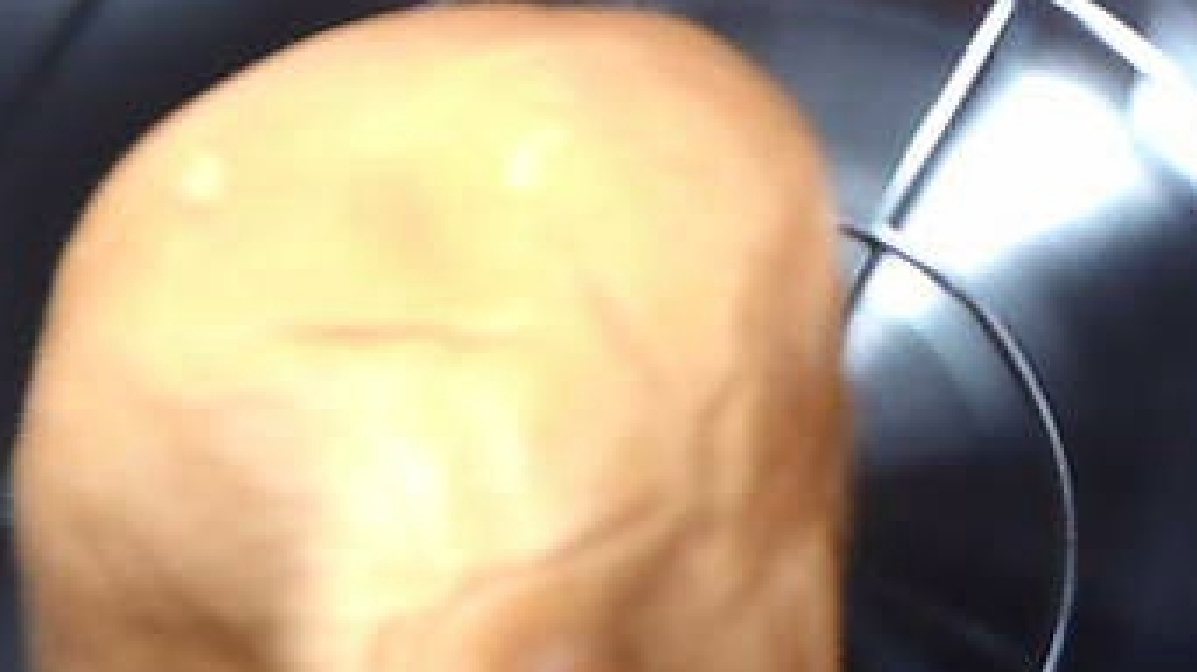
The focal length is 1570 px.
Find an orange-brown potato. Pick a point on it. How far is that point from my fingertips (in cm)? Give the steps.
Where the fingertips would meet: at (503, 671), depth ~ 12.3 cm
Orange-brown potato: at (435, 435), depth ~ 7.5 cm
Ahead = object depth - fingertip depth = 7.5 - 12.3 = -4.8 cm
Right of the fingertips ~ -0.4 cm
Down from the fingertips ~ -2.3 cm
Distance = sqrt(ahead**2 + right**2 + down**2) = sqrt((-4.8)**2 + (-0.4)**2 + (-2.3)**2) = 5.3 cm
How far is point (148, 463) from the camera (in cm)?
7.7
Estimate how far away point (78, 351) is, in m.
0.080
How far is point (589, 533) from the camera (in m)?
0.075
